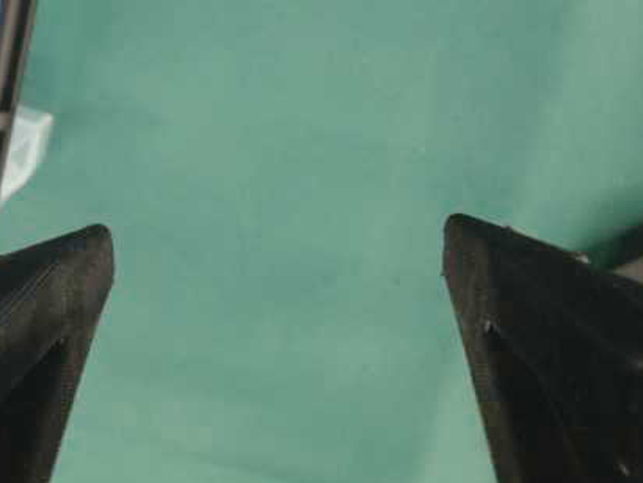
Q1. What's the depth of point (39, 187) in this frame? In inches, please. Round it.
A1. Approx. 13 in.

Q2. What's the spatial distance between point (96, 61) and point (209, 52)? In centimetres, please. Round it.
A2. Approx. 4 cm.

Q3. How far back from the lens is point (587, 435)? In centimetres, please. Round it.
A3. Approx. 11 cm.

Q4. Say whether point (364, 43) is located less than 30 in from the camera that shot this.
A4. Yep.

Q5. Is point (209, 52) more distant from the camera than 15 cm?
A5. Yep.

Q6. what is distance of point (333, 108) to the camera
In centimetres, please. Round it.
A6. Approx. 31 cm.

